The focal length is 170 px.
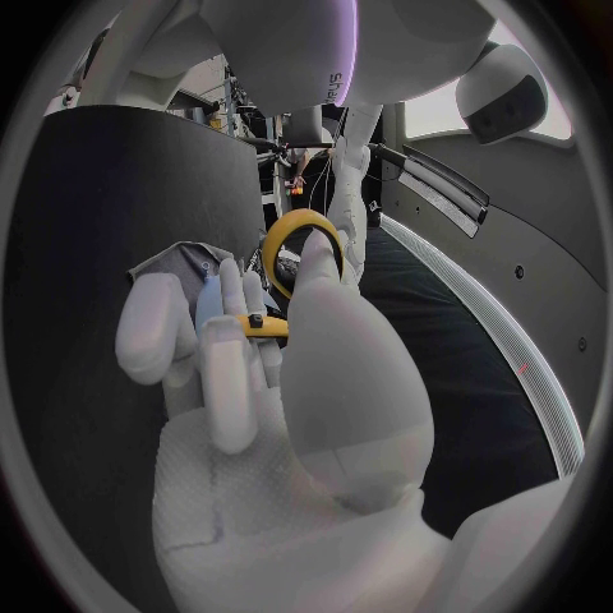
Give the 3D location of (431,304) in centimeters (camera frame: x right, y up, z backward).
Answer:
(113.3, 1.1, -126.1)

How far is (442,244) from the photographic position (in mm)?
1410

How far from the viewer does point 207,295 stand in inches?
10.02

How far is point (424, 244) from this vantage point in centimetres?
169.0

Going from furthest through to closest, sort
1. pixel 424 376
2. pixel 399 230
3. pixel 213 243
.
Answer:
pixel 399 230 > pixel 424 376 > pixel 213 243

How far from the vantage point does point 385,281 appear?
156.3cm

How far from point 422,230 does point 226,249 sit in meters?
2.194

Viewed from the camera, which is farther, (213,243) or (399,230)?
(399,230)

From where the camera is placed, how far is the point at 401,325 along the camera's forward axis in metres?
1.146

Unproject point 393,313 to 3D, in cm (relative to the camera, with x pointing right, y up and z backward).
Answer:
(72.8, -4.7, -124.7)

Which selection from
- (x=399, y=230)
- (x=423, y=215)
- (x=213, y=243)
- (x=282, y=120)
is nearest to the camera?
(x=213, y=243)

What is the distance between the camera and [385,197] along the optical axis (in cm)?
247.6

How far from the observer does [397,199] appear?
2.125m

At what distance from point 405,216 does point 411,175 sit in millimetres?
1875

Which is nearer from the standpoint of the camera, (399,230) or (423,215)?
(423,215)

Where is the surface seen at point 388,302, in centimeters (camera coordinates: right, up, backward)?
(73.5, 2.8, -134.6)

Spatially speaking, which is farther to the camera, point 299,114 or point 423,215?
point 423,215

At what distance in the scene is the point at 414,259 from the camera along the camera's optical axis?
1851 mm

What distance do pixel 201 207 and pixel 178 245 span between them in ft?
0.367

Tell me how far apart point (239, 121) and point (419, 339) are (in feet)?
6.238

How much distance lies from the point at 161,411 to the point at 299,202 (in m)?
2.970

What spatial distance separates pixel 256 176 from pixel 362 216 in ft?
1.688

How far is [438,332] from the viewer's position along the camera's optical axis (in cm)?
104.0
